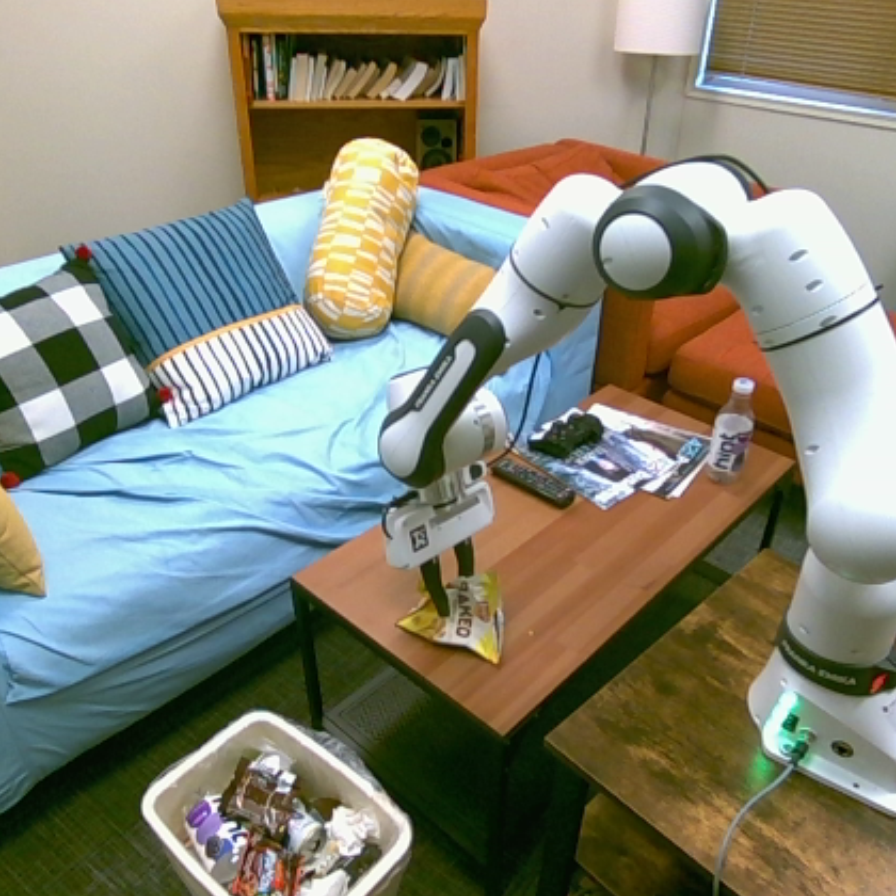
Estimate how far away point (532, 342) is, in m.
0.931
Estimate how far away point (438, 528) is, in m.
1.178
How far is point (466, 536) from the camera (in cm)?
123.5
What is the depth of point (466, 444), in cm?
104.4
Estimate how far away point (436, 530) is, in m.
1.175
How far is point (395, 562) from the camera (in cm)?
113.9
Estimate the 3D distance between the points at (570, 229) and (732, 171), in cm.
16.5
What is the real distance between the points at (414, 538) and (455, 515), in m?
0.086
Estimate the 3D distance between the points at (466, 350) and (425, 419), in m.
0.101
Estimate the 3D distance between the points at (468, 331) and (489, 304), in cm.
3.8
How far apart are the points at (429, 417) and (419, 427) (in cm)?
2.1
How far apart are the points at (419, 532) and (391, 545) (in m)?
0.043
